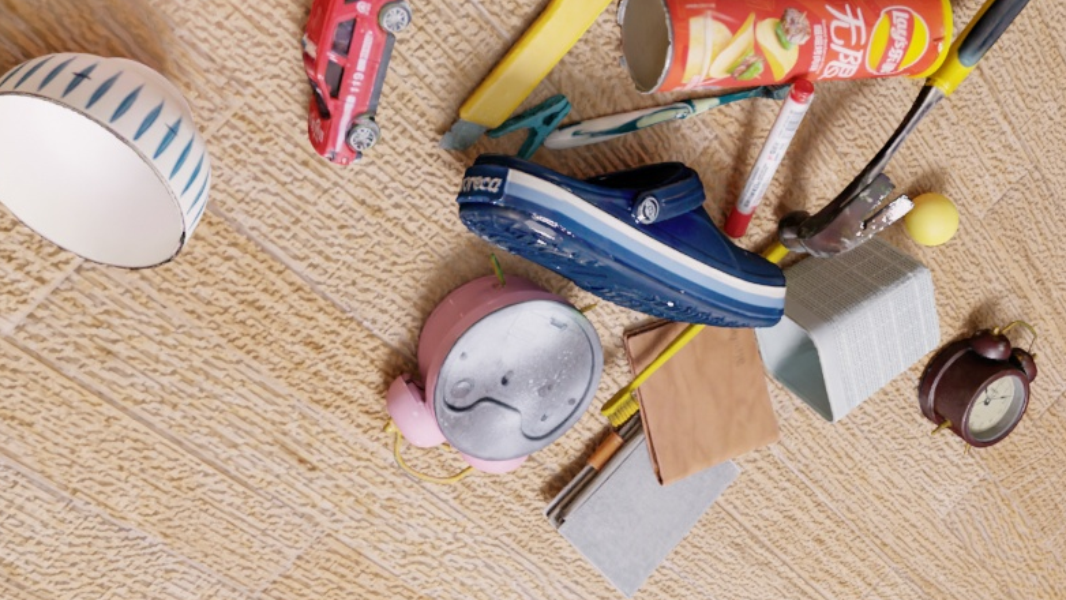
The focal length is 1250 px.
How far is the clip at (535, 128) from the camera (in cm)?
77.4
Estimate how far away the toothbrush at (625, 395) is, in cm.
88.5
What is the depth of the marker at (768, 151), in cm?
83.0
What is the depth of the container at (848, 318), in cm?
92.2
